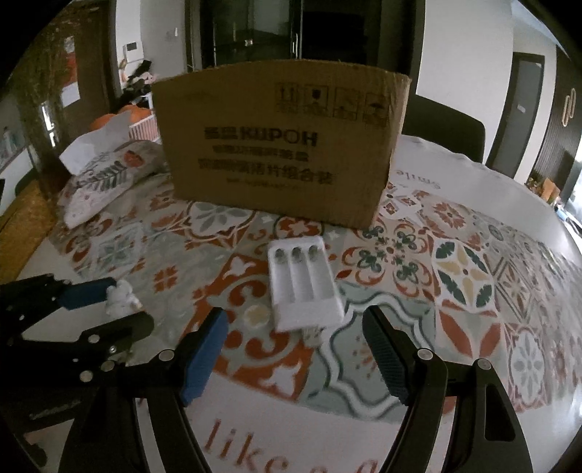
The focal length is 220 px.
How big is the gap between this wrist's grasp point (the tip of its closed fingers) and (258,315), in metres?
0.04

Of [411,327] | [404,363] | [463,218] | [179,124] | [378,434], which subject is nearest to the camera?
[404,363]

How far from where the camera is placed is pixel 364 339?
14.3 centimetres

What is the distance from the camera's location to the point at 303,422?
106 millimetres

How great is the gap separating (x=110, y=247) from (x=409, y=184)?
0.41 m

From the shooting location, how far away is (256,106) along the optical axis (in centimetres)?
14.6

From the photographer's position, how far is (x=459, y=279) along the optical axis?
175mm

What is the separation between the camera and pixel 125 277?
172 millimetres

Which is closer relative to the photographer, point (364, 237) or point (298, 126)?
point (298, 126)

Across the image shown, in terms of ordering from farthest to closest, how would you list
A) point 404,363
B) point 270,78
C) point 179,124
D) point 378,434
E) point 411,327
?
point 179,124
point 411,327
point 270,78
point 378,434
point 404,363

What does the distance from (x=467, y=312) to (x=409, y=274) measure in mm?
69

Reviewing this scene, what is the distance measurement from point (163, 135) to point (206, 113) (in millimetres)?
66

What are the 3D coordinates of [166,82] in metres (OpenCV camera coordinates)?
(-0.117, -0.155, 0.137)

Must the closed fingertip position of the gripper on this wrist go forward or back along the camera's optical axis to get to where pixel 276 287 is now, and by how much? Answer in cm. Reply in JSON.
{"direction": "forward", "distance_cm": 3.3}

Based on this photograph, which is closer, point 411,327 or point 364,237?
point 411,327

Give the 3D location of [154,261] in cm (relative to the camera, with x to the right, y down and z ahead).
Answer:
(-13.5, 1.1, 18.6)

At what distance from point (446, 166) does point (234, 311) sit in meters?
0.46

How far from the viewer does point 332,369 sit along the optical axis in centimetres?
13.0

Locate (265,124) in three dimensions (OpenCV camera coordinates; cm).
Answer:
(-2.3, -10.0, 15.7)

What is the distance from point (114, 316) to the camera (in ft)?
0.35

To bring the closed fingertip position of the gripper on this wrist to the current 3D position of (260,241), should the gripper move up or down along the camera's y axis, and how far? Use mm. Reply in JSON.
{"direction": "up", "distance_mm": 45}

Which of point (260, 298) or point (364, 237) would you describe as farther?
point (364, 237)

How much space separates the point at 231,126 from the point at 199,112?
0.04 meters

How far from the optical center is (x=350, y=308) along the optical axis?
0.16 metres

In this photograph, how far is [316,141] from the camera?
0.517ft

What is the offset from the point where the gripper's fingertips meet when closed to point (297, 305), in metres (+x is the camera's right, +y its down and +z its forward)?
(0.001, -0.001, 0.015)

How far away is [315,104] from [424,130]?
2.128 ft
